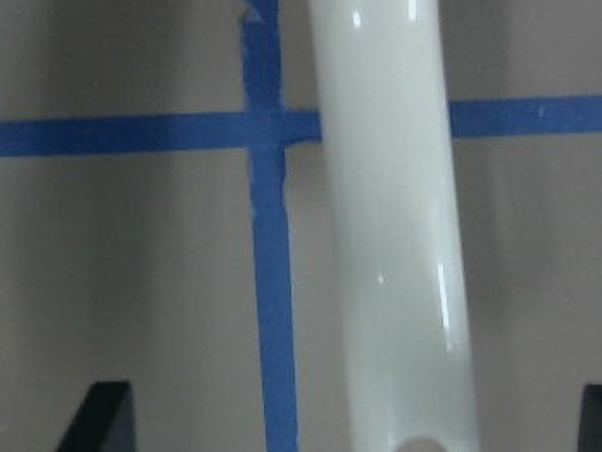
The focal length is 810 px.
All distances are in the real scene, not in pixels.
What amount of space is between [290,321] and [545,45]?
10.1 centimetres

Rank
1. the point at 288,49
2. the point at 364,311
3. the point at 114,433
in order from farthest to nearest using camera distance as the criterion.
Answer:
the point at 288,49, the point at 364,311, the point at 114,433

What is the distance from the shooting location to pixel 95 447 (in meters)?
0.12

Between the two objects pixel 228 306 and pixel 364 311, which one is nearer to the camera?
pixel 364 311

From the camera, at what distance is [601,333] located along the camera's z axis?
0.23m

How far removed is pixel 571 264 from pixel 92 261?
0.13 m

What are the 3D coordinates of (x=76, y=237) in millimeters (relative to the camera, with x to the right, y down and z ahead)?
(-61, 3, 220)

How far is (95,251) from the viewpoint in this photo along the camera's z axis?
0.22 meters

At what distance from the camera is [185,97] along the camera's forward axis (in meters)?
0.21

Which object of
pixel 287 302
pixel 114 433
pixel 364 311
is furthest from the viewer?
pixel 287 302

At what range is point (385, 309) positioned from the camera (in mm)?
148

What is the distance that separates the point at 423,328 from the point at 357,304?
1.3cm

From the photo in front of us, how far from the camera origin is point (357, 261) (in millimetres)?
150

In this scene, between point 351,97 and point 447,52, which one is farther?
point 447,52

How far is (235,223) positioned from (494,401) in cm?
9.4

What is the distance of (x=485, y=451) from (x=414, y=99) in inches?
5.49

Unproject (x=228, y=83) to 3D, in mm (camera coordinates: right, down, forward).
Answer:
(-19, -36, 206)

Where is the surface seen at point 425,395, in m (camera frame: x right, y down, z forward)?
(0.023, 0.031, 0.148)

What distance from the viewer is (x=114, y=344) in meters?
0.23

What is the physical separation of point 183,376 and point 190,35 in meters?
0.10

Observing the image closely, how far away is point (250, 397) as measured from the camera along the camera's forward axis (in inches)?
9.39

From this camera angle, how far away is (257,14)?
0.656ft
